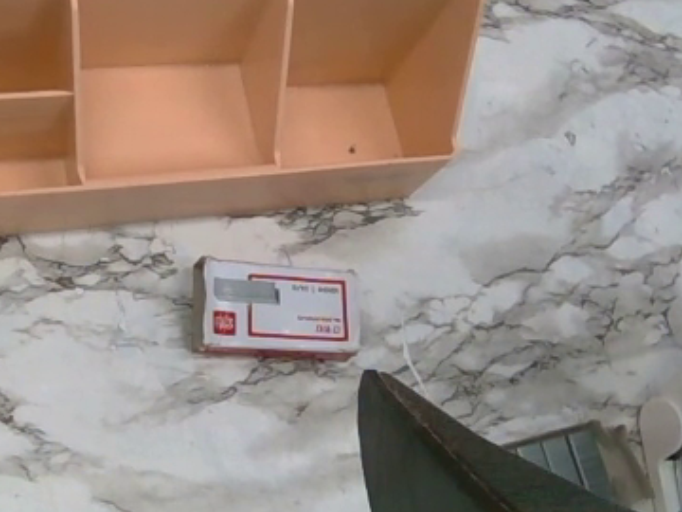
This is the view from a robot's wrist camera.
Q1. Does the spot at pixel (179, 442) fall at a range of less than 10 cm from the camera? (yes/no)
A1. No

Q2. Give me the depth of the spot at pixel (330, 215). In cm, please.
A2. About 38.4 cm

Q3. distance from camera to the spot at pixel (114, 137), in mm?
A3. About 331 mm

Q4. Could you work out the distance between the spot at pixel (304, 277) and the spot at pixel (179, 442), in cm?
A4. About 8.6 cm

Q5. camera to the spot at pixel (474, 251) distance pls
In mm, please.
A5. About 407 mm

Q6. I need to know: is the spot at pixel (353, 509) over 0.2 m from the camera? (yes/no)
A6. Yes

